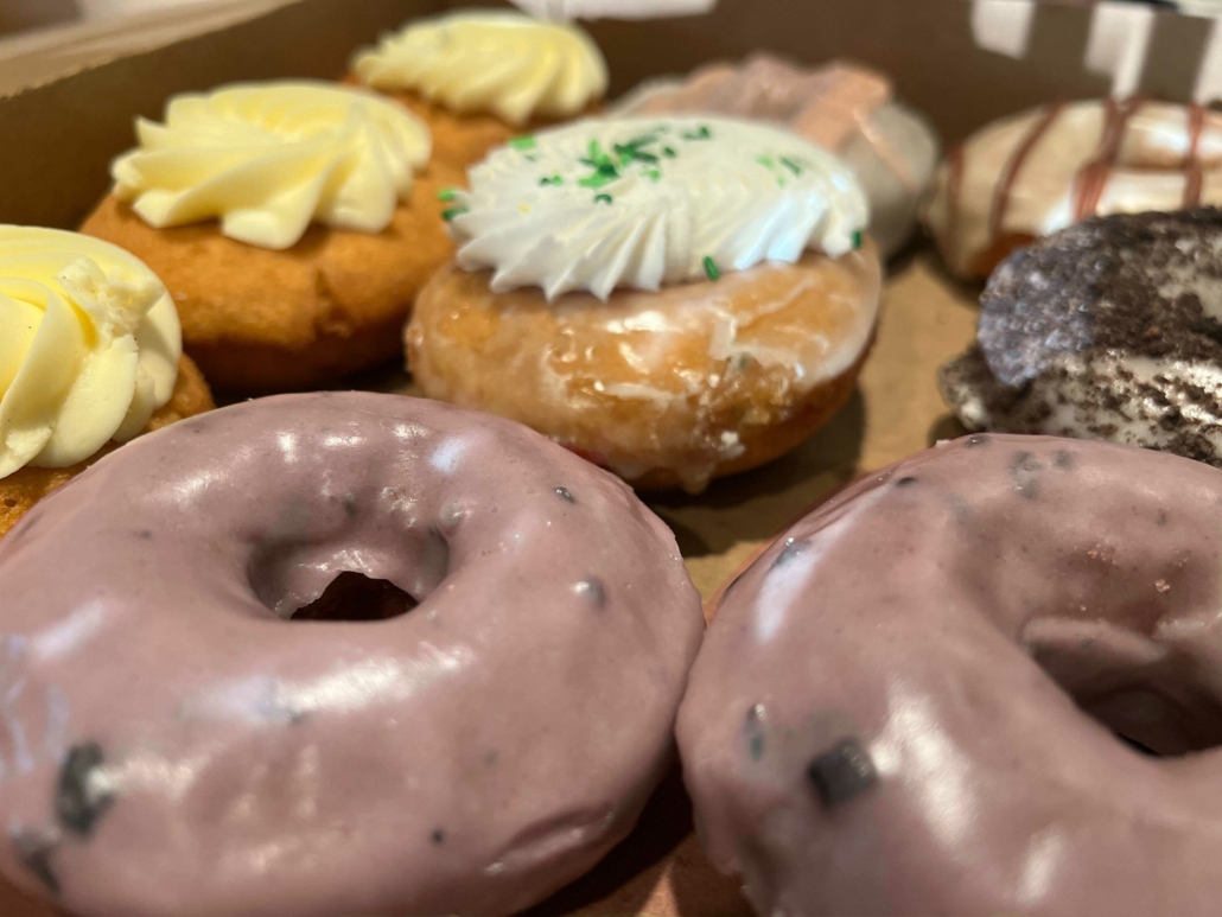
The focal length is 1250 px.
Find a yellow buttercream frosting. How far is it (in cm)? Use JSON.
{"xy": [275, 161], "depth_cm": 25.2}
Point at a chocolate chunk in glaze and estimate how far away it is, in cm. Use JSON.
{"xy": [82, 790], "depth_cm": 15.5}
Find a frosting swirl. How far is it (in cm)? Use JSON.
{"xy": [651, 205], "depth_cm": 22.8}
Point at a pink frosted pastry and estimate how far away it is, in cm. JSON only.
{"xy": [820, 120], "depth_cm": 31.4}
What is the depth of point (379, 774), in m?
0.157
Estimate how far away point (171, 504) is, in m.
0.179
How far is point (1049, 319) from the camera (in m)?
0.223
